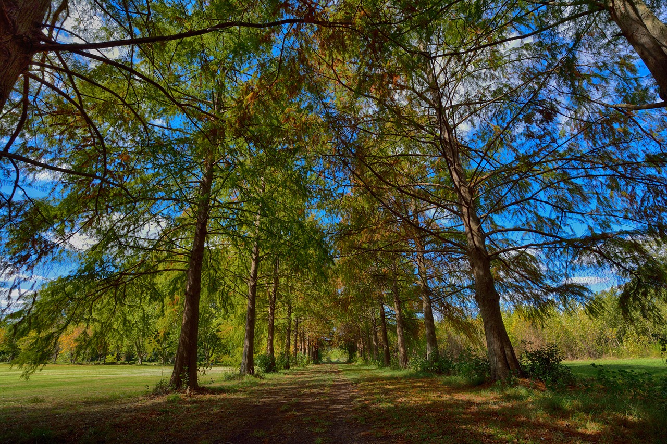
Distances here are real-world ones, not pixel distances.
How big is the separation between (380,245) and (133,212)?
656cm

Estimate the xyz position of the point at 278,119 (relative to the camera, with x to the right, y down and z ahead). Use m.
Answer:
(-1.12, -2.06, 5.85)

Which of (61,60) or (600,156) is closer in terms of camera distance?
(61,60)

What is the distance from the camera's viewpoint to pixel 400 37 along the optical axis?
4.01m

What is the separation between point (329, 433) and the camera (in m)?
4.39

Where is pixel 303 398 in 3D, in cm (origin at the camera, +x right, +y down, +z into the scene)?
(-79, 467, 763)

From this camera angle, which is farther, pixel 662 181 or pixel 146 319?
pixel 146 319

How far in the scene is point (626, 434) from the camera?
3275 mm

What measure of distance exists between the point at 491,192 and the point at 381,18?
5315mm

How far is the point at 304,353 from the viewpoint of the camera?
37531mm

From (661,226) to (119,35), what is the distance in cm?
935

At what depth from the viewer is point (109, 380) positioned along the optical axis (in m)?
15.1

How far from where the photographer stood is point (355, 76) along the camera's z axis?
195 inches

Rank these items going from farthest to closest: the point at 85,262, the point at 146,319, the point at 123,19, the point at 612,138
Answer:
the point at 146,319, the point at 85,262, the point at 612,138, the point at 123,19

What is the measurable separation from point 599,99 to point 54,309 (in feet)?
37.5

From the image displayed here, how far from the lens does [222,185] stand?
6.24 metres

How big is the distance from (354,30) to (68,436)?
6654 mm

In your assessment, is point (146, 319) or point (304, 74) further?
point (146, 319)

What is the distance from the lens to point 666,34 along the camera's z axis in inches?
133

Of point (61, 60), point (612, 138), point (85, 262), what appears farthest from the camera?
point (85, 262)

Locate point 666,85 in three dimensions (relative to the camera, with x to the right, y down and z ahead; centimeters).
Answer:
(381, -157, 331)

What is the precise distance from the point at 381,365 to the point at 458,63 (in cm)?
1993

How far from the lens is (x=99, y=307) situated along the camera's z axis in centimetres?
712
